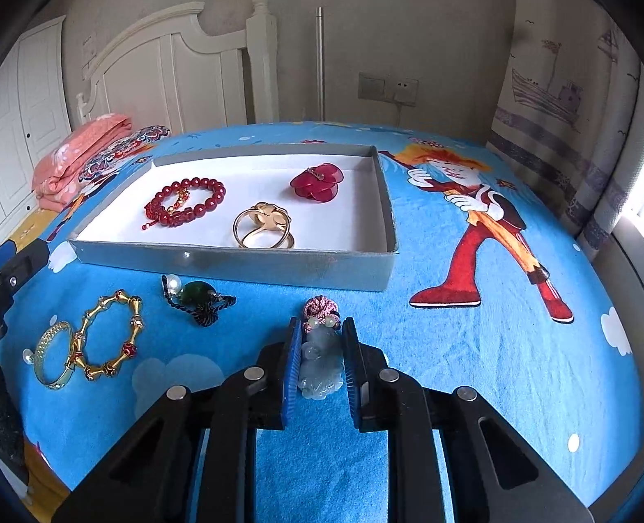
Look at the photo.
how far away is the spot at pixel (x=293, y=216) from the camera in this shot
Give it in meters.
0.203
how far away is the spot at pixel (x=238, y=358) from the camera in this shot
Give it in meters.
0.120
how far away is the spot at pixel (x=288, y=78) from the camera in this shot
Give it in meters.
0.661
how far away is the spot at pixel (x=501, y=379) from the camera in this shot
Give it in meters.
0.103
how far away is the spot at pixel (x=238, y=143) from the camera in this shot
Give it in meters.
0.367
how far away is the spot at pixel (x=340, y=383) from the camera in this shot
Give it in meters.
0.103
